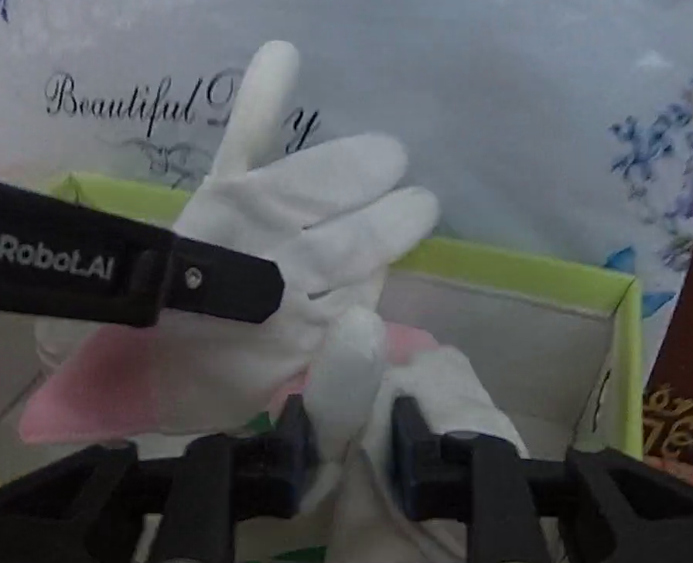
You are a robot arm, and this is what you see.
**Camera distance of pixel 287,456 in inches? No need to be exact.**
Approximately 4 inches.

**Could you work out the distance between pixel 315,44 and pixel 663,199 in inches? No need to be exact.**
Approximately 6 inches.

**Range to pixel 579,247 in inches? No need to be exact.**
Approximately 8 inches.

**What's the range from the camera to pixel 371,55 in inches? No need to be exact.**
Approximately 8 inches.

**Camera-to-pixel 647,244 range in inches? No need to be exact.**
Approximately 8 inches.

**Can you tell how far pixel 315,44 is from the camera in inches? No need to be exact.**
Approximately 8 inches.

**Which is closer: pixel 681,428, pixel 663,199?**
Pixel 663,199.

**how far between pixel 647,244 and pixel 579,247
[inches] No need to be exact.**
Approximately 1 inch.

